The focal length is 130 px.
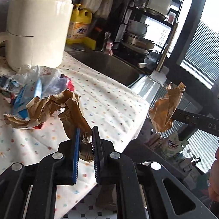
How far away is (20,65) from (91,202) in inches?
44.54

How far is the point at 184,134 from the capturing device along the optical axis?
101.0cm

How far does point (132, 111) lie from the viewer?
41.7cm

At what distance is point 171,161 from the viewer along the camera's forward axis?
106.2 cm

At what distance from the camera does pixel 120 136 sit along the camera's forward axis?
330 millimetres

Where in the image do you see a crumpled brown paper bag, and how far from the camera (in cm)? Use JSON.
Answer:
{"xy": [59, 108], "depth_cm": 12.5}

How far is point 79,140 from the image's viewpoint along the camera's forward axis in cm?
10.1

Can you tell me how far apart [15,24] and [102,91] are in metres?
0.35

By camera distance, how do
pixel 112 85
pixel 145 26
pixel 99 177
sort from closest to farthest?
pixel 99 177 → pixel 112 85 → pixel 145 26

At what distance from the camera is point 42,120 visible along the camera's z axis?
125 millimetres

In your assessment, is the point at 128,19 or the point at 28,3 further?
the point at 128,19

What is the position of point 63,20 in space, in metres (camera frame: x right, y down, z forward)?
(-0.129, -0.274, 0.322)

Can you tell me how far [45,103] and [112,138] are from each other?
0.22m

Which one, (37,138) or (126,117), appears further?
(126,117)

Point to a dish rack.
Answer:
(149, 23)

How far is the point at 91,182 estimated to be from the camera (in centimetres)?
22.6

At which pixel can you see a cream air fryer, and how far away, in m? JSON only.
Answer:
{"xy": [37, 32], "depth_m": 0.282}

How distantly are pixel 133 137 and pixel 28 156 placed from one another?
276mm

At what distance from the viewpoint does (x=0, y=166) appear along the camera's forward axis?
16.3 centimetres

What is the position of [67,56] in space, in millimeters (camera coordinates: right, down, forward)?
(-181, -234, 532)
